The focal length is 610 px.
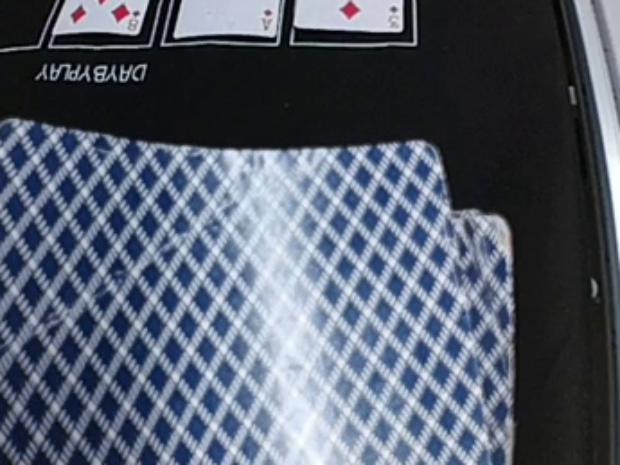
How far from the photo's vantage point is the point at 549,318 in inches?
10.04

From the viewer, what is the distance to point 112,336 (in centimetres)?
6.5

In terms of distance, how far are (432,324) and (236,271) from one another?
0.081 ft

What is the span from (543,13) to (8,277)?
0.326 metres

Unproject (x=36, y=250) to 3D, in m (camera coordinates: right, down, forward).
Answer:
(-0.030, 0.002, 0.063)

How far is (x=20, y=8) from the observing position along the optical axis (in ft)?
1.183

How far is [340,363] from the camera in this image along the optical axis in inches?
2.78

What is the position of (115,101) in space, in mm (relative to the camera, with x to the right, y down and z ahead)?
(-110, -73, 328)

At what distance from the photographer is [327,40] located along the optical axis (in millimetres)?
326

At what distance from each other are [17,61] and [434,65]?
0.255m

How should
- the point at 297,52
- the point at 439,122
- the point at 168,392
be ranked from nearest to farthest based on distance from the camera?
the point at 168,392 → the point at 439,122 → the point at 297,52

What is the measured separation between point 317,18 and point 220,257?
289 mm

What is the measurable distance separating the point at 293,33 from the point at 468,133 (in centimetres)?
11.4

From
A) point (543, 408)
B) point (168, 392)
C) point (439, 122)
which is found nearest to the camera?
point (168, 392)

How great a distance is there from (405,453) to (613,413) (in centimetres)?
23.5

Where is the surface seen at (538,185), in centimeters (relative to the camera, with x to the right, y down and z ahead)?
(10.9, -2.1, 27.8)

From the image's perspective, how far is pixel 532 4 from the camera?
0.315 meters

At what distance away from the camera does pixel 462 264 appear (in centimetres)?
7.7

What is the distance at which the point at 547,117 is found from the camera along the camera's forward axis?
0.950 ft

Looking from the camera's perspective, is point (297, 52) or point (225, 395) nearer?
point (225, 395)

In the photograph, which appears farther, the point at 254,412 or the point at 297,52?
the point at 297,52

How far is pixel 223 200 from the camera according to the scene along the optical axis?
0.239 ft
